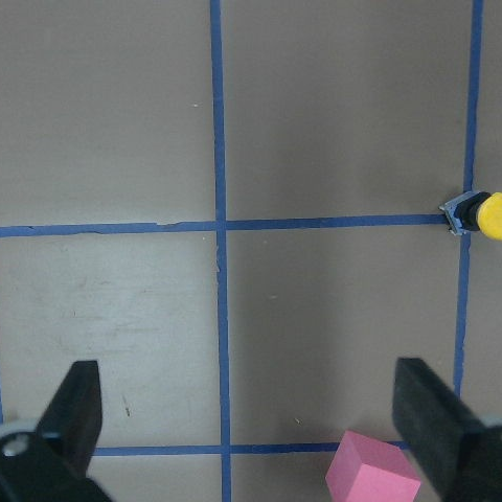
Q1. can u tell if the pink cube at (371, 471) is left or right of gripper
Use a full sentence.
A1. The pink cube at (371, 471) is positioned to the gripper's right.

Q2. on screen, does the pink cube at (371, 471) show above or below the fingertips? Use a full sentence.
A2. In the picture, the pink cube at (371, 471) is below the fingertips.

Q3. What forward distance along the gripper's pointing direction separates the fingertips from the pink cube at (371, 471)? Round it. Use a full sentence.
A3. The remaining forward travel before the fingers are even with the pink cube at (371, 471) is 26 centimetres.

